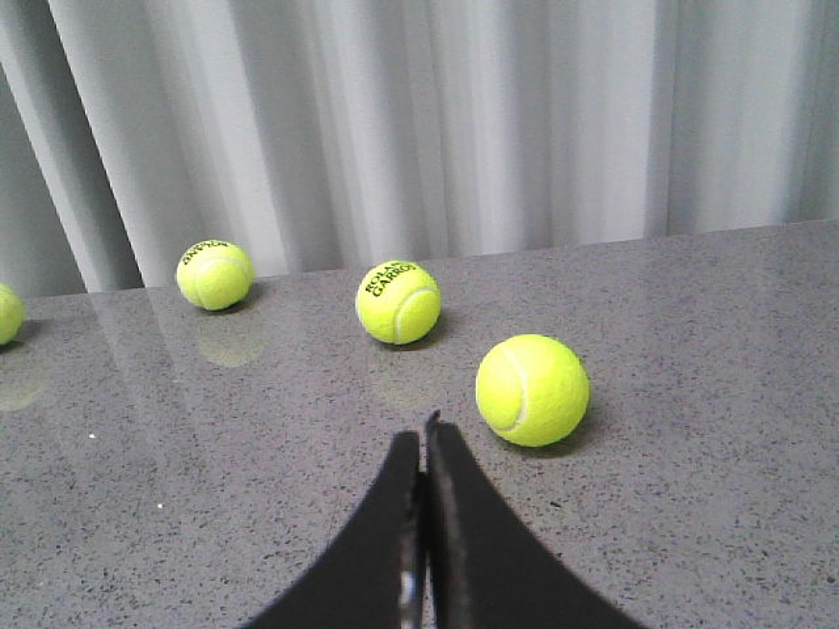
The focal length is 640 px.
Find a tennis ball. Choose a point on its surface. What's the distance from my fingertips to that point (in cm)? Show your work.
Where the fingertips would meet: pixel (431, 476), depth ≈ 11.7 cm
Tennis ball: pixel (531, 383), depth ≈ 36.3 cm
Forward = object depth - fingertip depth = 36.3 - 11.7 = 24.6 cm
Right of the fingertips ≈ 6.2 cm
Down from the fingertips ≈ 1.5 cm
Total distance = √(forward² + right² + down²) = √(24.6² + 6.2² + 1.5²) = 25.4 cm
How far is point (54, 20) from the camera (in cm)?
62.5
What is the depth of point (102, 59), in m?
0.616
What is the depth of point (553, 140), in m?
0.660
